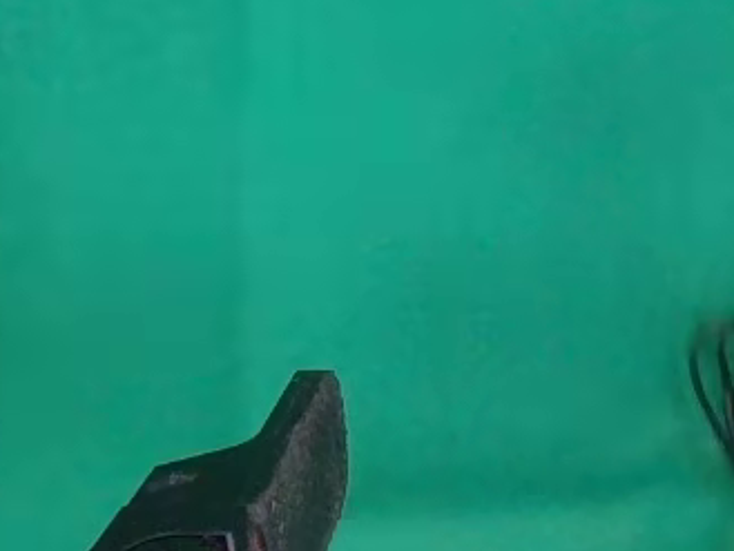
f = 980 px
what is distance between the surface at (581, 382) and the surface at (112, 81)
Give it in inches. Round it.
7 inches
what is distance between the surface at (306, 364) and the surface at (674, 462)
Give it in inches. Round it.
5 inches
what is distance between the surface at (45, 108) and the surface at (101, 237)
Give it in inches. Round it.
2 inches
Tell me the distance between the camera and the surface at (112, 81). Give it in inches. Round it.
14 inches
Find the distance between the surface at (45, 108) and the camera. Give it in inches. Round it.
14 inches
Tell me the distance from the viewpoint to the surface at (306, 364). Give it in inches. Round it.
13 inches
